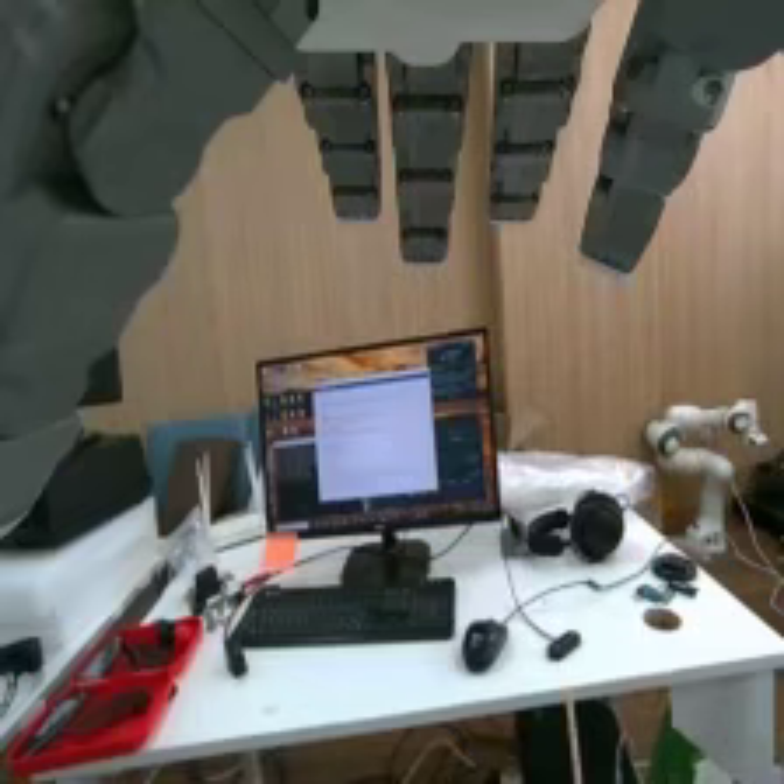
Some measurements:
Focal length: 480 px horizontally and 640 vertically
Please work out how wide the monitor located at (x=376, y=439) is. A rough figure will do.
Close to 51 centimeters.
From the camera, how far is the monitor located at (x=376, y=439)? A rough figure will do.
Approximately 107 centimeters.
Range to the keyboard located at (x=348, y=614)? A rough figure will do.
Roughly 94 centimeters.
